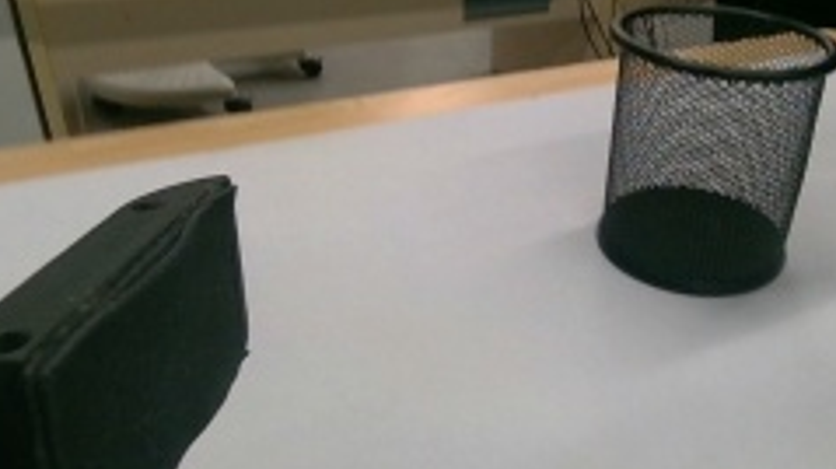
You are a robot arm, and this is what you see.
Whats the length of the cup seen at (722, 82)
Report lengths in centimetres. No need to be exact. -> 12 cm.
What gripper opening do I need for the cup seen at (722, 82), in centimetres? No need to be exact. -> That'd be about 8 cm.
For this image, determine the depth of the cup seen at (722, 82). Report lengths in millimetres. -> Estimated at 265 mm.
